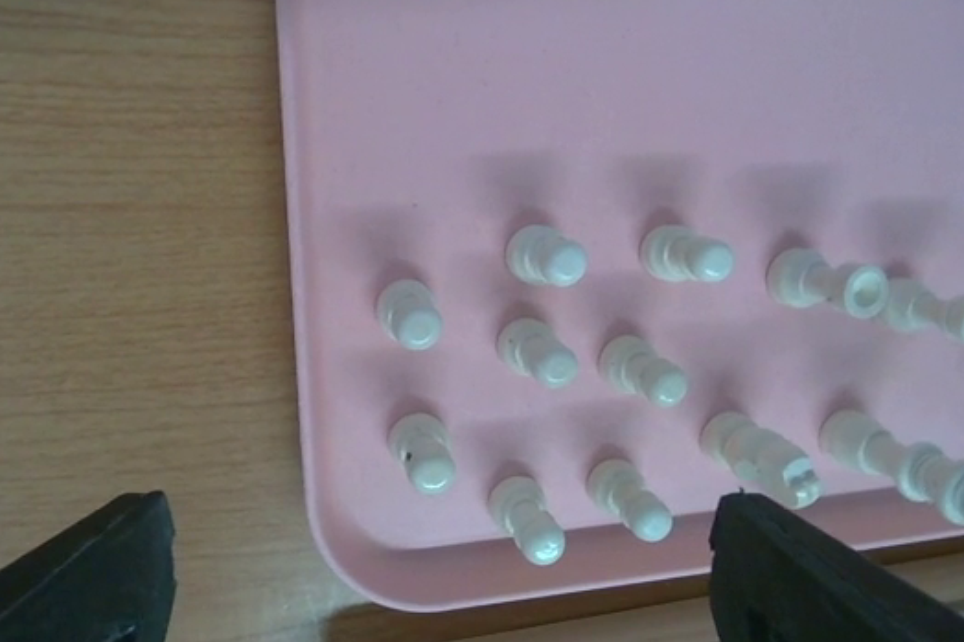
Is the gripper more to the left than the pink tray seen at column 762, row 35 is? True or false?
true
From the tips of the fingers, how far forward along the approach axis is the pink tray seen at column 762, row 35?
140 mm from the fingertips.
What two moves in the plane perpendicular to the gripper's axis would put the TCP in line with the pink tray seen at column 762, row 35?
Move the gripper 90 mm to the right and 49 mm up.
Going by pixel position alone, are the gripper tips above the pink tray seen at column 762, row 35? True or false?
False.
